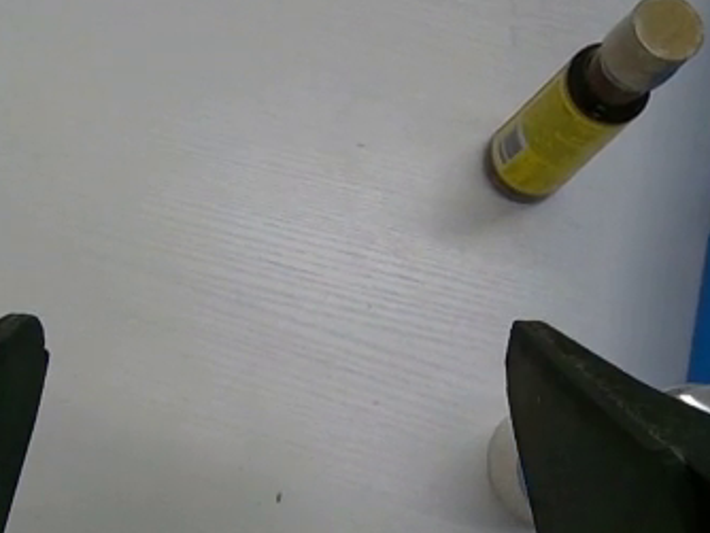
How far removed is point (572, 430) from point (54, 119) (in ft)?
1.199

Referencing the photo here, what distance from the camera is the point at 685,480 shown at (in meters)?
0.082

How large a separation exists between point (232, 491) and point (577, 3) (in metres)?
0.329

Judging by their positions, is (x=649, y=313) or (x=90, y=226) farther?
(x=649, y=313)

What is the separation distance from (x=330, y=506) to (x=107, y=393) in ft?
0.389

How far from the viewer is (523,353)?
0.142 m

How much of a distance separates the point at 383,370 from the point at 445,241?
0.075 metres

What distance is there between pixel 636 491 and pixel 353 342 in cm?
32.5

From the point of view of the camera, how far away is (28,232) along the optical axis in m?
0.402

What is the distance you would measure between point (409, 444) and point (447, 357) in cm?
4.7

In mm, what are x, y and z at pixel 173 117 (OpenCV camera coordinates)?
(-95, -77, 427)

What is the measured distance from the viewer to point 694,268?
457 mm

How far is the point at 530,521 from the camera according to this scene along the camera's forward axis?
39.9 centimetres

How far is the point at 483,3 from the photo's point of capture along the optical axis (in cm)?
47.2

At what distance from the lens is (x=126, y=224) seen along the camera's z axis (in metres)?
0.411

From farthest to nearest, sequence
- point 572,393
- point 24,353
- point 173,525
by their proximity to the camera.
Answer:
point 173,525
point 24,353
point 572,393

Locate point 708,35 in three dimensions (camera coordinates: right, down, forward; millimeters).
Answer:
(204, -134, 491)

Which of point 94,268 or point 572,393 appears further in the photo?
point 94,268

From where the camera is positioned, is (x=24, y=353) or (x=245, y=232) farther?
(x=245, y=232)

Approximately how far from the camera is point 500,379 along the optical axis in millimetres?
425

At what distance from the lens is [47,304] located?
396mm

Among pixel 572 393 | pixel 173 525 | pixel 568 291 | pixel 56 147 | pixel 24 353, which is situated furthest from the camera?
pixel 568 291

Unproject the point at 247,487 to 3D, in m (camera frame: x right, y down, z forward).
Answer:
(-0.051, 0.104, 0.393)
